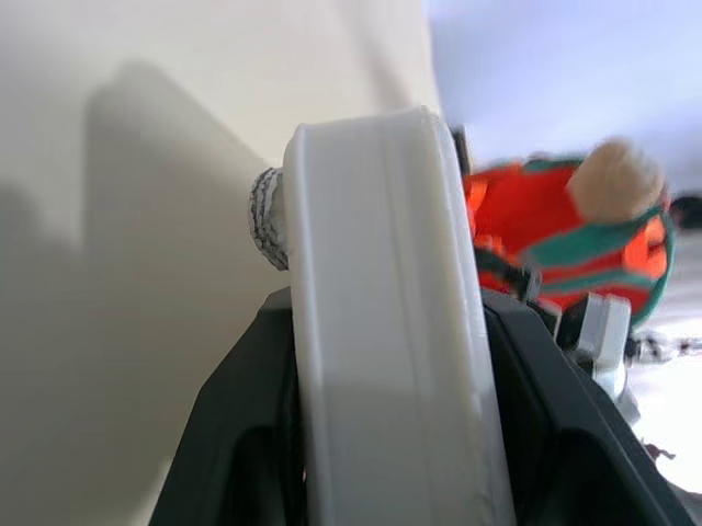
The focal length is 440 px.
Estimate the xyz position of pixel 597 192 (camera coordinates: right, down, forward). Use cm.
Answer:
(25.9, -7.7, 45.1)

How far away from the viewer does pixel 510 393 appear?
0.210ft

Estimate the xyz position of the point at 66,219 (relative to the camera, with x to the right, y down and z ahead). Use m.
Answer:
(-0.059, -0.010, 0.089)

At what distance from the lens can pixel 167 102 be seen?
11.7cm

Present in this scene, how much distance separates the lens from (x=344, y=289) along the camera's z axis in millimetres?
65

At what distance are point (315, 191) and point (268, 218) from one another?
17mm

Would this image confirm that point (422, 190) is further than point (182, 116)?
No

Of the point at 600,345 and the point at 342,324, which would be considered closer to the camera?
the point at 342,324

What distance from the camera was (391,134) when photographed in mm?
70

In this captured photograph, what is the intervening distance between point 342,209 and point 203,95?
0.290 ft

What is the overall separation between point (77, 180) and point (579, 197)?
0.49 meters

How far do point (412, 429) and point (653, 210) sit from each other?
0.48 m

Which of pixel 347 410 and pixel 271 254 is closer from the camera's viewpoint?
pixel 347 410

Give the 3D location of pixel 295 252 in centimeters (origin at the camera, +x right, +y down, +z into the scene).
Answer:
(-0.9, -0.2, 6.8)

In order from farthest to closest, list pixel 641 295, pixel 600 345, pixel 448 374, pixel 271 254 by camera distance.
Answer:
1. pixel 641 295
2. pixel 600 345
3. pixel 271 254
4. pixel 448 374

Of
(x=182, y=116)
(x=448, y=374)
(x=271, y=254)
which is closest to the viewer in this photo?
(x=448, y=374)

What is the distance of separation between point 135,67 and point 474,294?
0.10 m

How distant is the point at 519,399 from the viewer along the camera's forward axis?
0.06m

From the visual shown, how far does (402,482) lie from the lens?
0.197 ft

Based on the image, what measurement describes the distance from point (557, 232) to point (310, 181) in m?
0.49

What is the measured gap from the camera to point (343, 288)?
65 mm

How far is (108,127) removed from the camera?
10.0 centimetres

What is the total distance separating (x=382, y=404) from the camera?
0.06 metres
